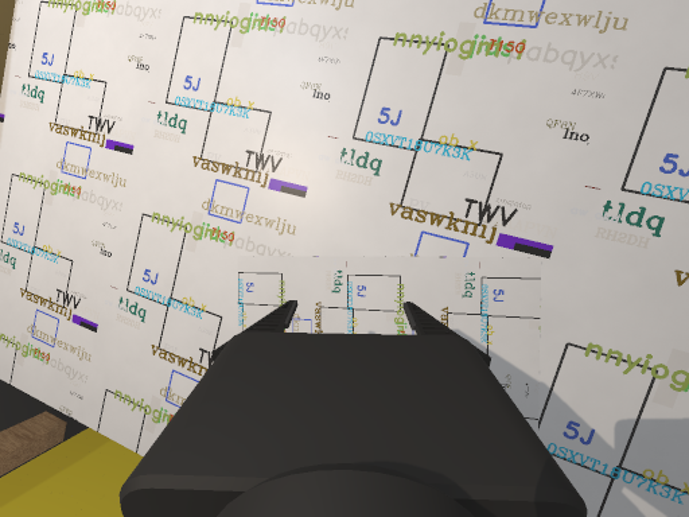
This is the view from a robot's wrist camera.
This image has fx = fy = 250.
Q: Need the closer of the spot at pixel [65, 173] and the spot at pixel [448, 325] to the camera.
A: The spot at pixel [448, 325]
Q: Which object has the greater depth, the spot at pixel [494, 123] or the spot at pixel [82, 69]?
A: The spot at pixel [82, 69]
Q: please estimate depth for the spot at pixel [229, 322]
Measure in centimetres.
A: 28.0 centimeters
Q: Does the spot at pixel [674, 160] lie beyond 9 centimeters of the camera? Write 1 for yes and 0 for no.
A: 1
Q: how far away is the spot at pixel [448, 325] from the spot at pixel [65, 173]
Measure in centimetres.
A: 50.6 centimeters
